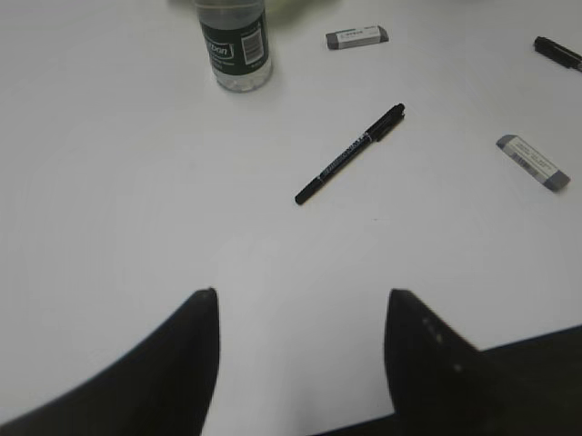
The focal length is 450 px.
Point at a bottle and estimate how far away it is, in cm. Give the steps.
Position in the image: (234, 46)
Opposite edges: (206, 47), (268, 40)
Apparent size = √((268 − 206)² + (47 − 40)²) = 62 px
True size ≈ 5.6 cm
Depth = focal length × true size / apparent size = 450 × 5.6 / 62 = 40.6 cm
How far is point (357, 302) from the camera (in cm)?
33.6
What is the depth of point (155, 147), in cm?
41.1
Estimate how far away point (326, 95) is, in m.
0.432
